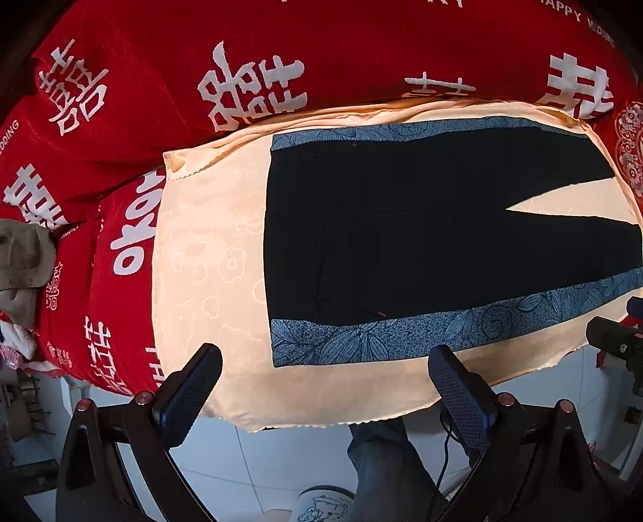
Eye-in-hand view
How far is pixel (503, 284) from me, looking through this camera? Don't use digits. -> Twenty-two centimetres
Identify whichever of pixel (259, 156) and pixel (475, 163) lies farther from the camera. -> Pixel (259, 156)
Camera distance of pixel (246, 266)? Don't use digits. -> Thirty-three centimetres
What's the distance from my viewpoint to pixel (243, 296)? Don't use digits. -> Thirty-two centimetres
